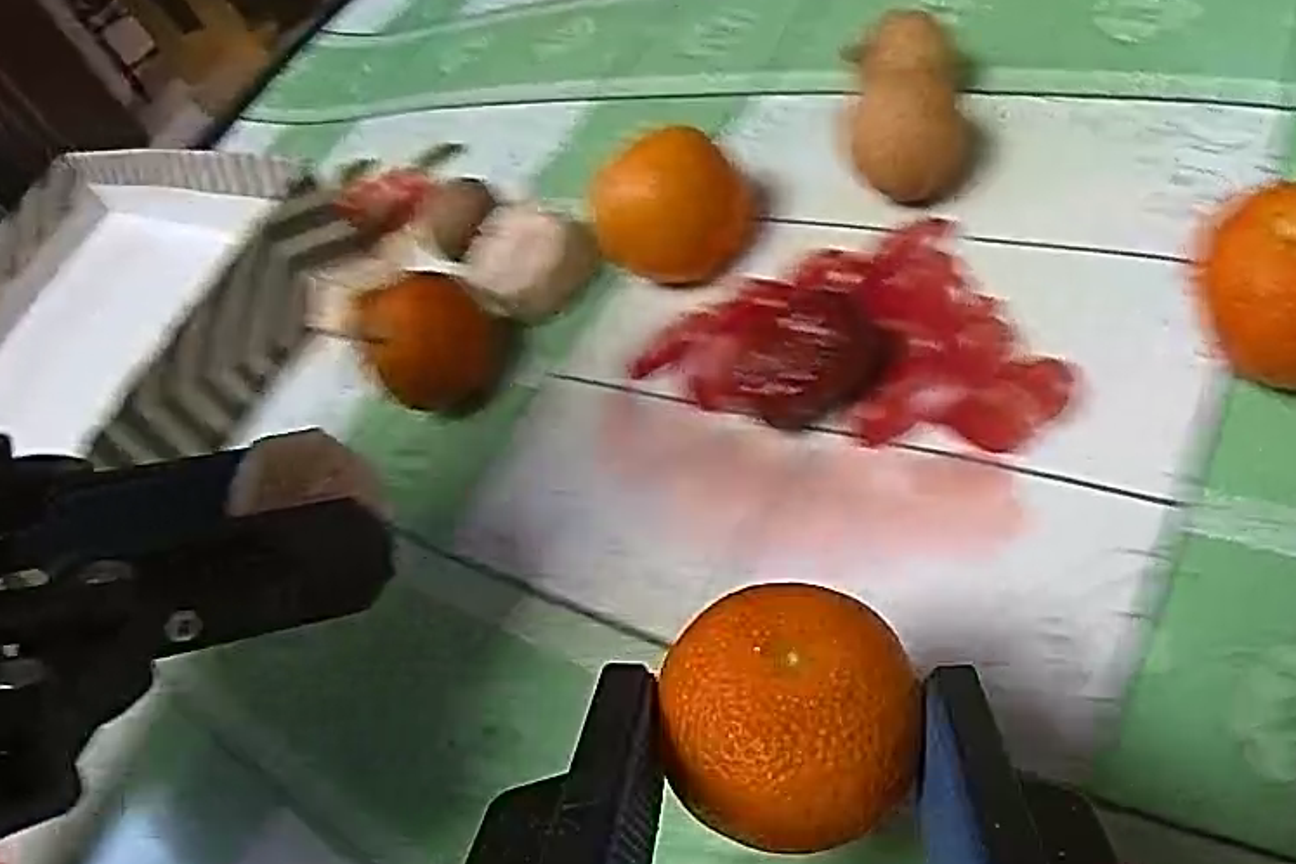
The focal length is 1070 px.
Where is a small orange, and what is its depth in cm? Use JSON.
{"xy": [793, 719], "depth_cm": 10.6}
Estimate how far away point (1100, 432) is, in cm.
16.6
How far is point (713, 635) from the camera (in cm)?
11.4
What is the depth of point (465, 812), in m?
0.170
